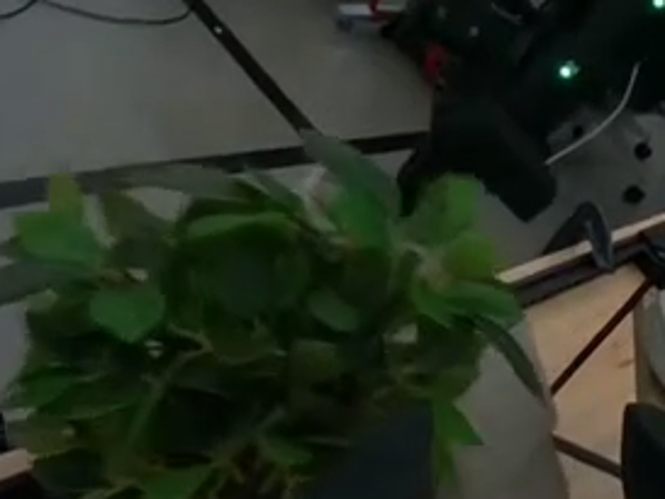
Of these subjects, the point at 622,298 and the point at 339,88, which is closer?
the point at 622,298

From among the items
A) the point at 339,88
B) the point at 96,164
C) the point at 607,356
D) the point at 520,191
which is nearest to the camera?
the point at 520,191

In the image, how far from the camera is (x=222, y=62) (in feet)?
8.02

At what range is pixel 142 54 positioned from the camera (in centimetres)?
232.1

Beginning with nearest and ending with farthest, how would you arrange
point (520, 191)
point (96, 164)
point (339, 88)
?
point (520, 191)
point (96, 164)
point (339, 88)

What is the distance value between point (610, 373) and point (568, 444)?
0.11 metres

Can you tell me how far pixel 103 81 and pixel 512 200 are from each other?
6.306 feet

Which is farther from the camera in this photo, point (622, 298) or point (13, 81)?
point (13, 81)

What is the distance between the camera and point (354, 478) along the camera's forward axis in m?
0.08

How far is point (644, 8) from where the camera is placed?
1.316ft

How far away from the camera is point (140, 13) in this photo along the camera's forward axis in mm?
2465

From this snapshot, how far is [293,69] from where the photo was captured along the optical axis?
2.57m

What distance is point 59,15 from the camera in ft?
7.56

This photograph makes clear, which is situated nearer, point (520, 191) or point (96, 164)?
point (520, 191)

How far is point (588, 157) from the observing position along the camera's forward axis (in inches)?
114.27

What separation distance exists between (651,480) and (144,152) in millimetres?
2002

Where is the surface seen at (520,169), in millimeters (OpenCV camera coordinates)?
(94, -40, 387)

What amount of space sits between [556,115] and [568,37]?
0.04 m

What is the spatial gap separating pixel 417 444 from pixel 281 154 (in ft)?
7.06

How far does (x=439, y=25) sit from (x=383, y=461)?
0.36 meters

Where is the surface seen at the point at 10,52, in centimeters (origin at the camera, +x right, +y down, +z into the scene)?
(-76.7, -47.4, 210.5)

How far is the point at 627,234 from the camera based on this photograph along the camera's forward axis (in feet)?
2.55

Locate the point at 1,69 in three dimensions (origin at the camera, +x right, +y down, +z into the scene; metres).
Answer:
(-0.768, -0.420, 2.045)
